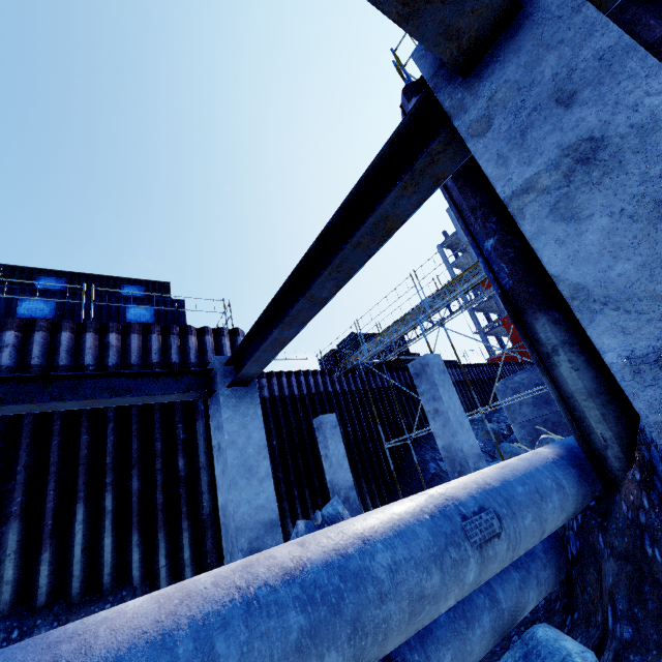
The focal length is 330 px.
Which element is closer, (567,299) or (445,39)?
(567,299)

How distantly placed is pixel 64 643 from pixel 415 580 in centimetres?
164

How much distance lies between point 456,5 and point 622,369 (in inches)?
64.2

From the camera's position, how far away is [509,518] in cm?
254

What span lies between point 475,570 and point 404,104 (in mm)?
6262

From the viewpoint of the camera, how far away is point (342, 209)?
2820 millimetres

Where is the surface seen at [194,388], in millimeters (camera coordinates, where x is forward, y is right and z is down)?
(5035, -2069, 873)

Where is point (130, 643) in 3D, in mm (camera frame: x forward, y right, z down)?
(1265, -765, 1195)

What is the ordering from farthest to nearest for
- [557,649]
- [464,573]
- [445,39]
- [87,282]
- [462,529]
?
[87,282] > [557,649] > [462,529] > [464,573] > [445,39]

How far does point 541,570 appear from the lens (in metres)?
3.27

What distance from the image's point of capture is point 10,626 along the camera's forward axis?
563cm

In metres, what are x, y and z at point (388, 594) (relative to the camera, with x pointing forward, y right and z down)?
(1.78, 0.31, 1.41)

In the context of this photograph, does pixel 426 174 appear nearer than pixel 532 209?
No

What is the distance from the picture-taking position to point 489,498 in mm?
2600

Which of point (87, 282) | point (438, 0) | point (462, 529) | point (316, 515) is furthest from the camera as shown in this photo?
point (87, 282)

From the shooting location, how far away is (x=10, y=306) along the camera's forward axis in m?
10.1

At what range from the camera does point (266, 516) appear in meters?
4.44

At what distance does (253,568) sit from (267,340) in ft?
8.25

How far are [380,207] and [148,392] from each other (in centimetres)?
410

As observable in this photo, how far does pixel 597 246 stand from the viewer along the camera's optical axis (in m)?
1.24

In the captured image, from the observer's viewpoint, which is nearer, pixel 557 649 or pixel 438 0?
pixel 438 0

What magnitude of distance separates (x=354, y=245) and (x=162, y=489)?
802 cm

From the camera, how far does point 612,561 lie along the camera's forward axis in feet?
9.46
